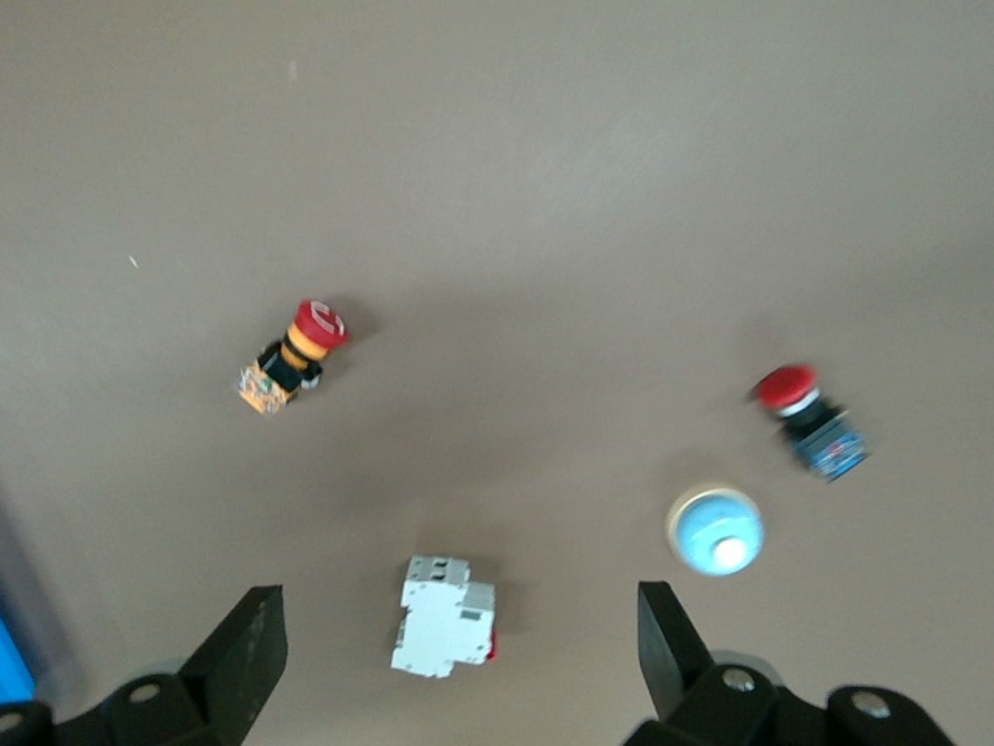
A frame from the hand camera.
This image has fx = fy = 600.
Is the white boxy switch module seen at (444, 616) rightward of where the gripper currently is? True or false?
False

